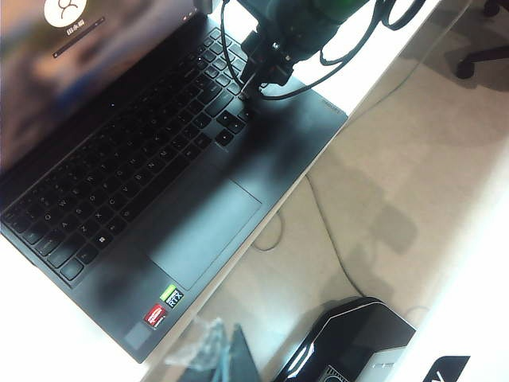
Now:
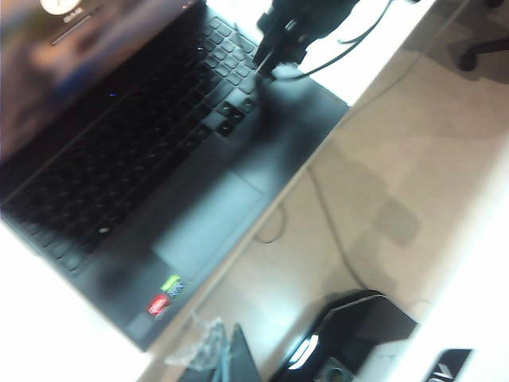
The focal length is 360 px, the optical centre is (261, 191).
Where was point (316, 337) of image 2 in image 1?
[313, 344]
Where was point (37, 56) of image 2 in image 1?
[39, 68]
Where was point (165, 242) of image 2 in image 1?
[164, 250]
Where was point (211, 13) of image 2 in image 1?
[211, 24]
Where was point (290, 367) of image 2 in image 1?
[289, 375]
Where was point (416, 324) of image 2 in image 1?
[415, 331]
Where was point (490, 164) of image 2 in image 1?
[487, 171]
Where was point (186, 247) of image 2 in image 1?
[185, 257]
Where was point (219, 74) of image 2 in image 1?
[220, 84]
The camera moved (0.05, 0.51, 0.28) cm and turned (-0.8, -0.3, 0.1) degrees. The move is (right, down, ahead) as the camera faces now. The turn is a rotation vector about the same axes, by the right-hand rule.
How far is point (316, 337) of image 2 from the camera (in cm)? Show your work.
In image 1: (313, 344)
Lens distortion: small
Corrected for the turn = (313, 344) rotated by (0.8, 0.3, -0.1) degrees = (315, 338)
Parallax in x = 315 - 316 = -1 px, too small to triangulate
Depth ≈ 97.2 cm
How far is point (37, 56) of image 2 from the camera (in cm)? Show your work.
In image 1: (39, 68)
Lens distortion: small
Corrected for the turn = (39, 68) rotated by (0.8, 0.3, -0.1) degrees = (40, 63)
Parallax in y = 63 - 56 = 7 px, too small to triangulate
Depth ≈ 30.7 cm
